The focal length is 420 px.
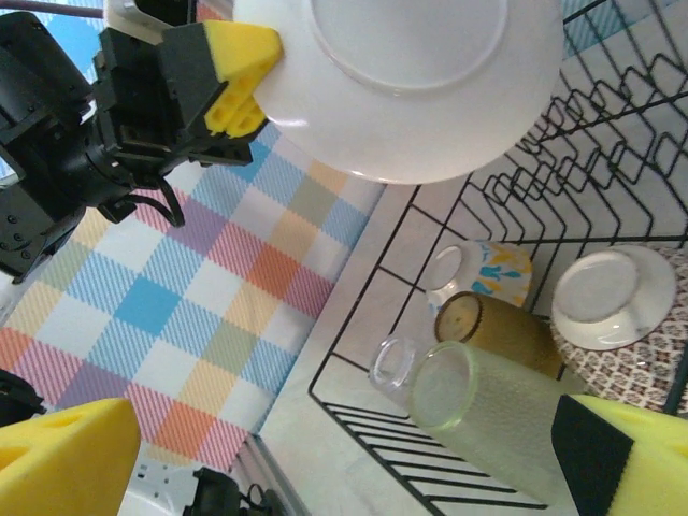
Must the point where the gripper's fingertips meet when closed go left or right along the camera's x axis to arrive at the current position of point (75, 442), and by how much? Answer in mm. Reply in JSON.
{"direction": "left", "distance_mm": 48}

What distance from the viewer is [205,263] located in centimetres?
82.7

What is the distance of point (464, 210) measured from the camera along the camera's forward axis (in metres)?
0.606

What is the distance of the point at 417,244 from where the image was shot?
2.211 feet

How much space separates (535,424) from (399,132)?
0.594ft

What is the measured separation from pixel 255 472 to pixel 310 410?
0.162 m

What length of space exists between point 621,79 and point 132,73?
473mm

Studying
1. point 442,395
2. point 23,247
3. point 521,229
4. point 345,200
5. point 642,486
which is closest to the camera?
point 642,486

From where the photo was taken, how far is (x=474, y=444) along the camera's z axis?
0.235 metres

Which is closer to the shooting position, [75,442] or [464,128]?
[75,442]

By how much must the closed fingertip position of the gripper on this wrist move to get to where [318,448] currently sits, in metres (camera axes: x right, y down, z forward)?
(-0.030, 0.235, 0.507)

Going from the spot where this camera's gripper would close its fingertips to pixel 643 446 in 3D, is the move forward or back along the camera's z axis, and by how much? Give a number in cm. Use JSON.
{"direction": "back", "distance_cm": 2.6}

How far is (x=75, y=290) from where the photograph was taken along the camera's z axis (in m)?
0.736

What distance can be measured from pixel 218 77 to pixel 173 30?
0.142ft

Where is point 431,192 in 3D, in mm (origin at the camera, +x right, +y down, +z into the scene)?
(160, -115, 730)

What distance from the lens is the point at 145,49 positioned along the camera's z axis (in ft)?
0.802

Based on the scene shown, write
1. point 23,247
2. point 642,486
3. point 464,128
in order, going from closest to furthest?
point 642,486, point 464,128, point 23,247

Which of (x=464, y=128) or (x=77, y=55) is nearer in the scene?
(x=464, y=128)

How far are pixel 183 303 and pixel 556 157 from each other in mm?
668

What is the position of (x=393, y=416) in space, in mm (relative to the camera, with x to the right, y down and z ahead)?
(65, 184, 494)

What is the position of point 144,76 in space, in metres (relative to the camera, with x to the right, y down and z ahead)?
(-0.112, -0.106, 0.242)

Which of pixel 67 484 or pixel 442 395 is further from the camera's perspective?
pixel 442 395

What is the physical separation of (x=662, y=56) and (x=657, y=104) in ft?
0.216

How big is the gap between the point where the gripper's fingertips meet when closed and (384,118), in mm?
171

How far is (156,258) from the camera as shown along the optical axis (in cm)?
79.1

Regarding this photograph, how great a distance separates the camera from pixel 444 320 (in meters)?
0.343

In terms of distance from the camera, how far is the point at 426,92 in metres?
0.218
